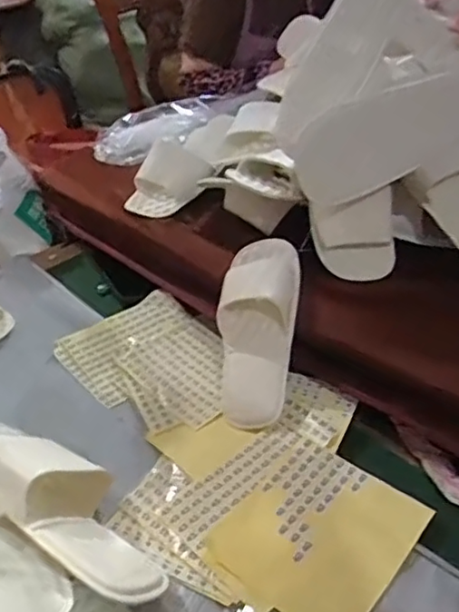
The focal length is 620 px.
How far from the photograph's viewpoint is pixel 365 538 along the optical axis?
582mm

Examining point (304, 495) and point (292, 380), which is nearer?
point (304, 495)

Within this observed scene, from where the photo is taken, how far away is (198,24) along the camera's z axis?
1.524 m

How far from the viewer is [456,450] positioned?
60.5 centimetres

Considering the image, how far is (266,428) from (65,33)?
2325mm

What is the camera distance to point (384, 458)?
2.238 ft

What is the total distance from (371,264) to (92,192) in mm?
493

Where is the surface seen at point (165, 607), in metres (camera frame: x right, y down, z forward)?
(-0.056, 0.266, 0.542)

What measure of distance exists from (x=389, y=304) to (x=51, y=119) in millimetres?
1206

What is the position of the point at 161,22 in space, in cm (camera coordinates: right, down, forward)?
(-18.6, -77.5, 175.4)

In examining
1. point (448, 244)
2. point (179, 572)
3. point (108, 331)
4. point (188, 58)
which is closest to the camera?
point (179, 572)

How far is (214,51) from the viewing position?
1582 mm

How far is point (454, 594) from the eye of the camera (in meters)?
0.527

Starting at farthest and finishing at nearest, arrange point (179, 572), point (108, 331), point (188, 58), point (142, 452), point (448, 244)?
point (188, 58), point (108, 331), point (448, 244), point (142, 452), point (179, 572)

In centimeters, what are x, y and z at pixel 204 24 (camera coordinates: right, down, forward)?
(-5.8, -67.0, 152.7)

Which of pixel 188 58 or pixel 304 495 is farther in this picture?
pixel 188 58

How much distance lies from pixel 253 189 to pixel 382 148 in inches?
6.86

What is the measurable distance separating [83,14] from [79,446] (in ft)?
7.201

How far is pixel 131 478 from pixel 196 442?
0.081m

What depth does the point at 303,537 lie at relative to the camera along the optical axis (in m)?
0.582

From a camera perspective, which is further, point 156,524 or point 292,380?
point 292,380

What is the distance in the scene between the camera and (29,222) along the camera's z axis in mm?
1406

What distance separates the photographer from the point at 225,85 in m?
1.469
